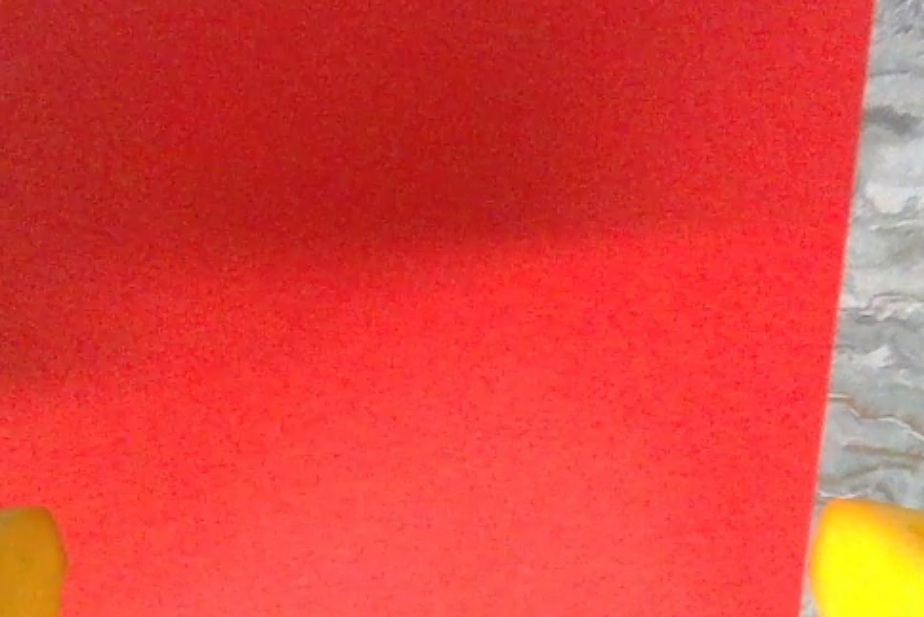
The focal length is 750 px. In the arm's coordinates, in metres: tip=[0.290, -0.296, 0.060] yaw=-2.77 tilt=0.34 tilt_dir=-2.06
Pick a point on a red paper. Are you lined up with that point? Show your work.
Red paper: at (329, 197)
Going straight down, the gripper lands at: (369, 409)
Offset right in the picture ≈ -0.007 m
Offset up in the picture ≈ 0.038 m
Picture right, in the arm's axes = (cos(yaw), sin(yaw)) = (cos(-2.77), sin(-2.77)) = (-0.932, -0.363)
Picture up, in the arm's axes = (-sin(yaw), cos(yaw)) = (0.363, -0.932)
Move = offset right × picture right + offset up × picture up = -0.007 × (-0.932, -0.363) + 0.038 × (0.363, -0.932) = (0.020, -0.033) m
New position = tip + move = (0.290, -0.296) + (0.020, -0.033) = (0.310, -0.329) m
Distance to move = √(0.020² + (-0.033)²) = 0.039 m
Lined up (within 0.02 m)? 0.039 ≥ 0.02, so no
